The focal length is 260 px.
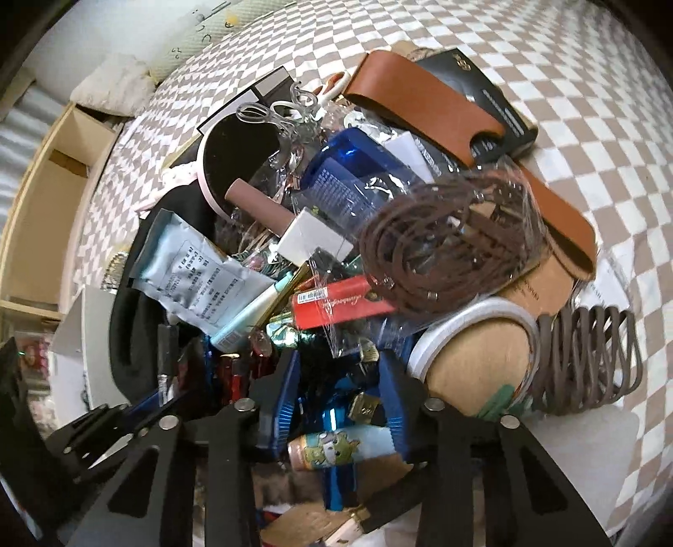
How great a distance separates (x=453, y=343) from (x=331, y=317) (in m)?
0.07

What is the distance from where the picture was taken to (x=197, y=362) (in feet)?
0.59

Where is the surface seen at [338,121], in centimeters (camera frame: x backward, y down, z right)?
(-15.7, -11.9, 0.0)

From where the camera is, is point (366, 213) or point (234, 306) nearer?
point (366, 213)

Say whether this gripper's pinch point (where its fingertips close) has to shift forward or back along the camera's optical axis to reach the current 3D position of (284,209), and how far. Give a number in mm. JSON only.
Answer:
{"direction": "forward", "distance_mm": 20}

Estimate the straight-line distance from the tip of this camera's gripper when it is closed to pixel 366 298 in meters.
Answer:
0.04

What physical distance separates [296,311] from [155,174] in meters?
0.49

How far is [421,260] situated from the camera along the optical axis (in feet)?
0.36

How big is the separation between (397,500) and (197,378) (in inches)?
6.92

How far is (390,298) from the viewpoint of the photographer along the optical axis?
113 mm

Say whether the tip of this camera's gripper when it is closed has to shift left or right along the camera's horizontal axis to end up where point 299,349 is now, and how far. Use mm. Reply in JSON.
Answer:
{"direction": "left", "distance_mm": 23}

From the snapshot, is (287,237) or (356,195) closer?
(356,195)

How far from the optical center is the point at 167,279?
148 mm

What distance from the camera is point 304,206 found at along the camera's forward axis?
15.0 cm

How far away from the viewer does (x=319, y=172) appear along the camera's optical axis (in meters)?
0.12

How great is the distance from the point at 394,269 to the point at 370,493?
15.4 centimetres

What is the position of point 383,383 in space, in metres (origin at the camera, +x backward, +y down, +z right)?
(-0.101, 0.039, 0.018)

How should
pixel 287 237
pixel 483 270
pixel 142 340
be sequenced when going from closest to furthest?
pixel 483 270 < pixel 287 237 < pixel 142 340

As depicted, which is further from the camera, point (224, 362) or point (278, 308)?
point (224, 362)

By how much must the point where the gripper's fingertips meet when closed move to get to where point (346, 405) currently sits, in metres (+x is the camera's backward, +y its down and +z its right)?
(-0.022, 0.036, 0.004)

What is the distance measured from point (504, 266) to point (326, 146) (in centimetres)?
10.8

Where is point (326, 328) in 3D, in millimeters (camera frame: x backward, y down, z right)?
(-128, 20, -6)

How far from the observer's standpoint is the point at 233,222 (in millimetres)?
165

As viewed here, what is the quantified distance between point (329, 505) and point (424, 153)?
23.1cm

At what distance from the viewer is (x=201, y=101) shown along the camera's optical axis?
39.9 centimetres

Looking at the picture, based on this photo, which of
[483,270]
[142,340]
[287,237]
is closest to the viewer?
[483,270]

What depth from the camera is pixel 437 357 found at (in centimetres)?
12.7
